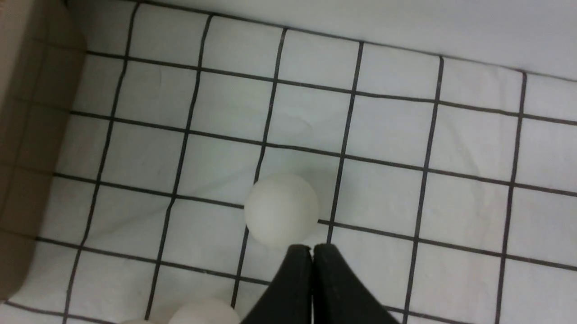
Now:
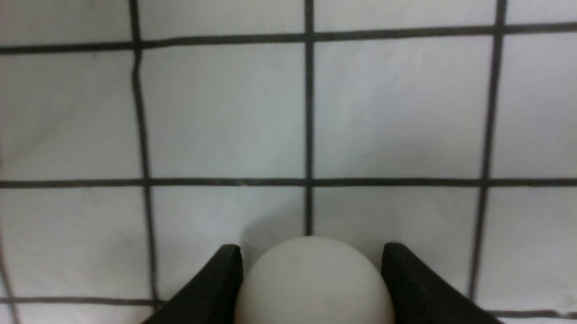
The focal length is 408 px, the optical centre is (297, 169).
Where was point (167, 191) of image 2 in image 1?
[167, 267]
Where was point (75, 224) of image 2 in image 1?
[115, 275]
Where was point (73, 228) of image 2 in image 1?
[114, 277]
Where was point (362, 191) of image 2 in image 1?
[261, 286]
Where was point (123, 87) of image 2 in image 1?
[163, 213]
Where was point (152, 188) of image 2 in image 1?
[160, 264]
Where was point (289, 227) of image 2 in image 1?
[222, 298]
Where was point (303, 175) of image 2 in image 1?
[235, 272]
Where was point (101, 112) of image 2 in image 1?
[148, 222]
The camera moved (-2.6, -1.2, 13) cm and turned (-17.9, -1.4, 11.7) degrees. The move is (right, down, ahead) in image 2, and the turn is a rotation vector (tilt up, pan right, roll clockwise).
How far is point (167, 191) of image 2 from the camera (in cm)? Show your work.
In image 1: (167, 267)
Lens distortion: small
Corrected for the turn = (167, 267) rotated by (17.9, 1.4, -11.7) degrees = (191, 161)
Shift in y = 161 − 191 = -30 px
Pixels from centre = 161 − 169 = -8 px
Depth = (focal length × move down − pixels from centre × move ahead) ÷ shift = (408 × (-1.2) − (-8) × 13) ÷ (-30) = (-489.6 − (-104)) ÷ (-30) = -385.6 ÷ (-30) = 12.9 cm
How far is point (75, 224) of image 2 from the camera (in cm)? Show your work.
In image 1: (115, 275)
Lens distortion: small
Corrected for the turn = (115, 275) rotated by (17.9, 1.4, -11.7) degrees = (146, 177)
Shift in x = 146 − 75 = 71 px
Pixels from centre = 146 − 297 = -151 px
Depth = (focal length × move right − pixels from centre × move ahead) ÷ shift = (408 × (-2.6) − (-151) × 13) ÷ 71 = (-1060.8 − (-1963)) ÷ 71 = 902.2 ÷ 71 = 12.7 cm
